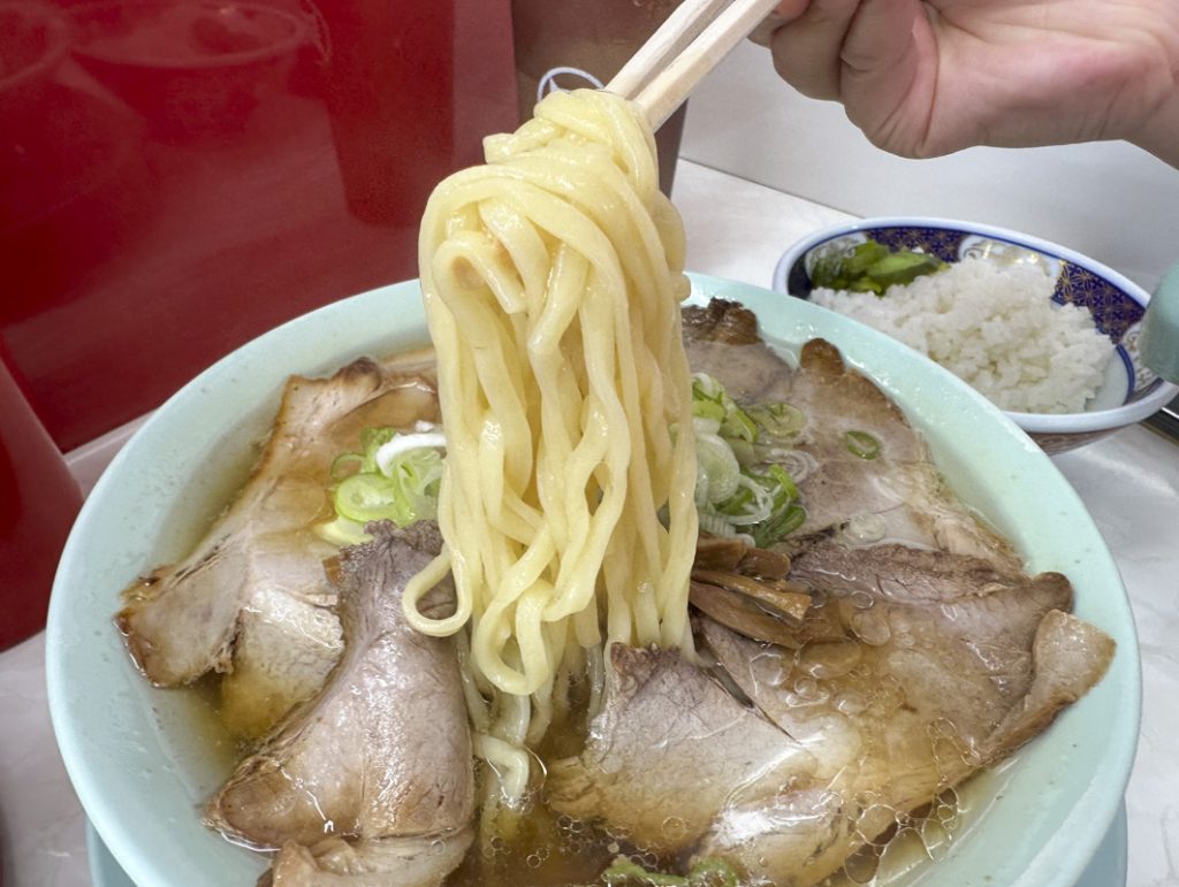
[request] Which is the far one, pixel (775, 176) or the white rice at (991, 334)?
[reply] Pixel (775, 176).
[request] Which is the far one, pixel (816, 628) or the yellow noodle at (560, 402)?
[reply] Pixel (816, 628).
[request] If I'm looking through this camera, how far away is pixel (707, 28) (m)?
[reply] 0.226 meters.
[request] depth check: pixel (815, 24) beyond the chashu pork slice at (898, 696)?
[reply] Yes.
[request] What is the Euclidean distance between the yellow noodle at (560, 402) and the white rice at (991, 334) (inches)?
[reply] 7.8 inches.
